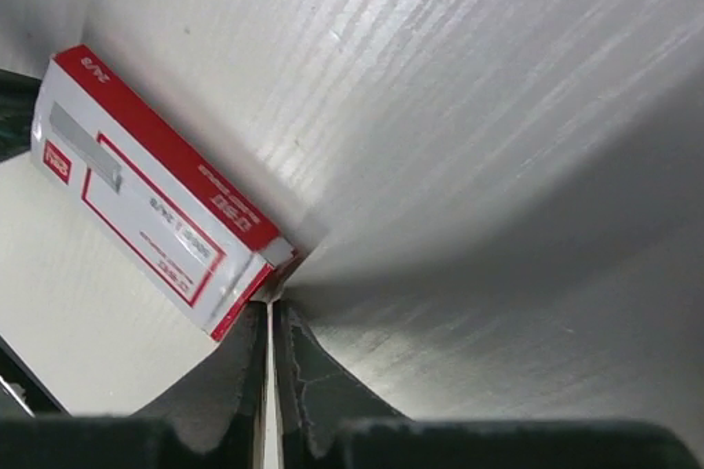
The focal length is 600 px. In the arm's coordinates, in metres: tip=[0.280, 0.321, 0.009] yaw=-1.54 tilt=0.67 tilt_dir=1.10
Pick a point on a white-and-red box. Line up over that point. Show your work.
White-and-red box: at (207, 244)
Where the gripper would land: (276, 303)
Offset right in the image ≈ -0.011 m
Offset up in the image ≈ 0.020 m
Image right, in the arm's axes = (cos(yaw), sin(yaw)) = (cos(-1.54), sin(-1.54)) = (0.031, -1.000)
Image up, in the arm's axes = (-sin(yaw), cos(yaw)) = (1.000, 0.031)
Move = offset right × image right + offset up × image up = -0.011 × (0.031, -1.000) + 0.020 × (1.000, 0.031) = (0.020, 0.012) m
Target = tip + move = (0.280, 0.321) + (0.020, 0.012) = (0.300, 0.333) m
Distance to move = √(0.020² + 0.012²) = 0.023 m
Already lined up (within 0.02 m)? 0.023 ≥ 0.02, so no
